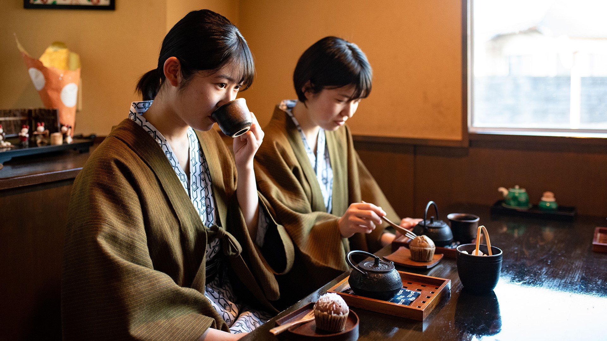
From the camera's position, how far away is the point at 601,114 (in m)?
2.37

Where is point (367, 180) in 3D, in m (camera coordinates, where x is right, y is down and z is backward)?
(0.32, 0.05, -2.41)

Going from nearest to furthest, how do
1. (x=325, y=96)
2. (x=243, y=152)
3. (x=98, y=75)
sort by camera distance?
(x=243, y=152)
(x=325, y=96)
(x=98, y=75)

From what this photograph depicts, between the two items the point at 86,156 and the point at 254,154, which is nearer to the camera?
the point at 254,154

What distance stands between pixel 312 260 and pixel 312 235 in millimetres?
109

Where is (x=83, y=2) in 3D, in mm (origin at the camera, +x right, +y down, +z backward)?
(-1155, -886, -2525)

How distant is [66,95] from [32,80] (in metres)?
0.17

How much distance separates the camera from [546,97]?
8.17ft

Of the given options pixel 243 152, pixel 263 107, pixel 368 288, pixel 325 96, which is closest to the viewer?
pixel 368 288

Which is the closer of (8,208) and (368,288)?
(368,288)

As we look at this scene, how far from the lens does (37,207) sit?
1849 millimetres

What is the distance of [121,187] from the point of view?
4.19ft

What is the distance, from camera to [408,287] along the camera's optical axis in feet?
4.30

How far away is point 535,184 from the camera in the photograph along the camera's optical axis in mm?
2459

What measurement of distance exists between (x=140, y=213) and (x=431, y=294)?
0.80m

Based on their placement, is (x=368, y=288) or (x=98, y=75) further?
(x=98, y=75)

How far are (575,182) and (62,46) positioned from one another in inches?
106

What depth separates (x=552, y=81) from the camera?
247 centimetres

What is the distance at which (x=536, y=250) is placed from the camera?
1.71 metres

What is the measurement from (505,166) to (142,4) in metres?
2.11

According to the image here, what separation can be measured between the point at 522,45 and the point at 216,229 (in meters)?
1.94

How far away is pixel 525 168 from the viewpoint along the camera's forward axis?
248 cm

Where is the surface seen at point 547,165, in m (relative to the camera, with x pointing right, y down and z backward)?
(1.23, -0.03, -2.42)
